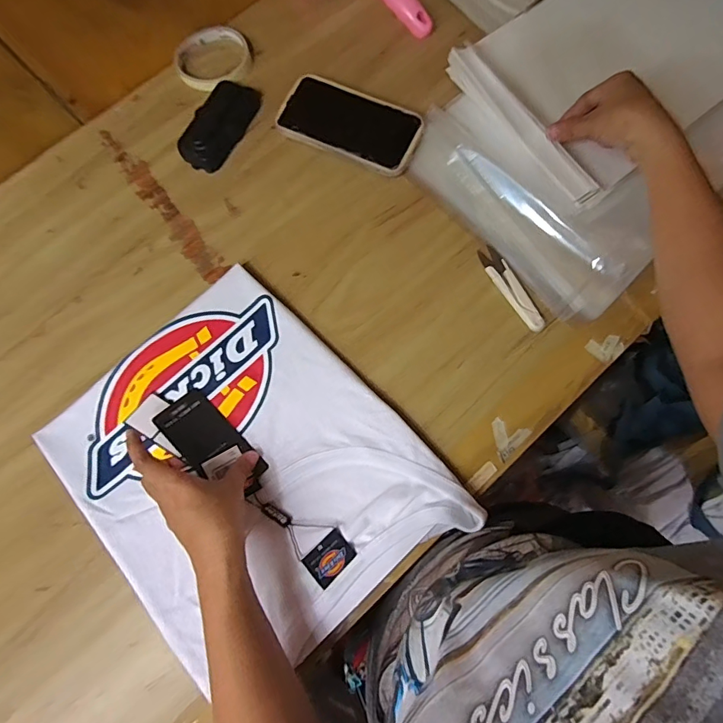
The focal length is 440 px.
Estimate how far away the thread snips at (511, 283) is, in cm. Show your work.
Opposite edges: (481, 248), (543, 330)
Physical span across the line of sight ≈ 10.6 cm
Span in pixels = √((543 − 481)² + (330 − 248)²) = 103 px
Depth = focal length × physical span ÷ span in pixels = 440 × 10.6 ÷ 103 = 45.3 cm
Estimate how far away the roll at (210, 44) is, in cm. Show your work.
Opposite edges: (177, 73), (250, 43)
Physical span across the line of sight ≈ 9.4 cm
Span in pixels = √((250 − 177)² + (73 − 43)²) = 79 px
Depth = focal length × physical span ÷ span in pixels = 440 × 9.4 ÷ 79 = 52.4 cm
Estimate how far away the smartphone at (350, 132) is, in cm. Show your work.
Opposite edges: (286, 98), (415, 149)
Physical span across the line of sight ≈ 15.7 cm
Span in pixels = √((415 − 286)² + (149 − 98)²) = 139 px
Depth = focal length × physical span ÷ span in pixels = 440 × 15.7 ÷ 139 = 49.7 cm
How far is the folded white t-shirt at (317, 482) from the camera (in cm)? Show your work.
Opposite edges: (150, 337), (357, 610)
Physical span across the line of sight ≈ 31.8 cm
Span in pixels = √((357 − 150)² + (610 − 337)²) = 343 px
Depth = focal length × physical span ÷ span in pixels = 440 × 31.8 ÷ 343 = 40.8 cm
